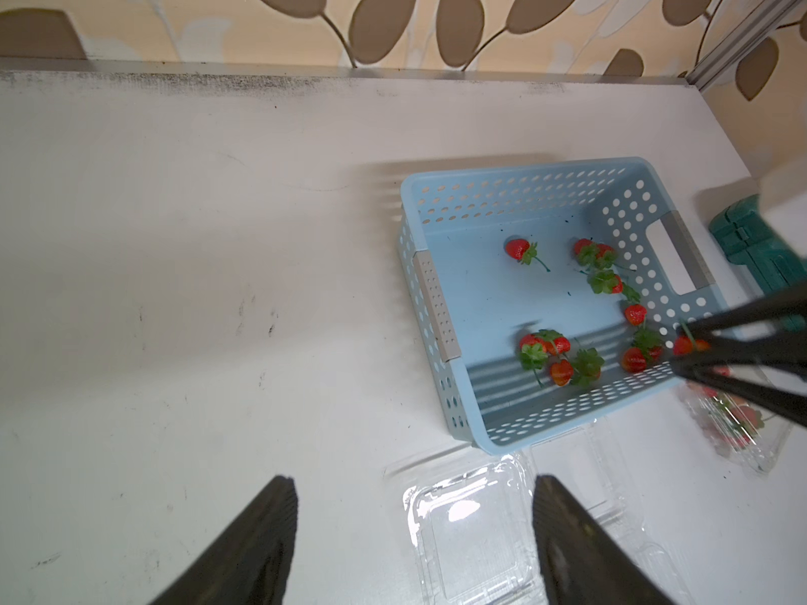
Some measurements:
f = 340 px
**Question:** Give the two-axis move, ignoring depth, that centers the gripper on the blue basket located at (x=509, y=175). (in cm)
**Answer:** 8.8 right, 4.2 up

